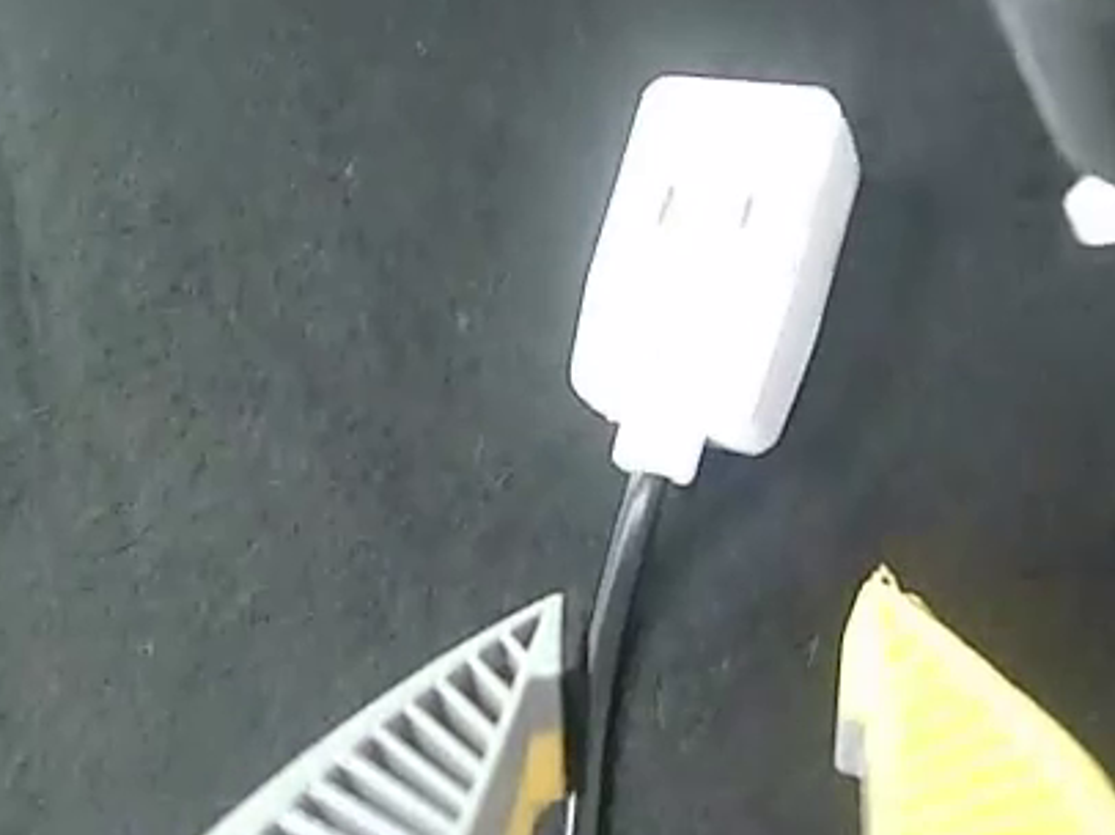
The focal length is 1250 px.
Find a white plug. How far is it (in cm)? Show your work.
Position in the image: (723, 234)
Edge pixels: (656, 472), (763, 83)
Span in pixels = sqrt((763 - 656)^2 + (472 - 83)^2) = 403 px
Actual span ≈ 5.8 cm
Depth = focal length * actual span / span in pixels = 1250 * 5.8 / 403 = 18.0 cm
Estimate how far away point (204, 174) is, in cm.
24.3
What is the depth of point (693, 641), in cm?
17.7
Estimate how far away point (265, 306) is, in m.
0.225
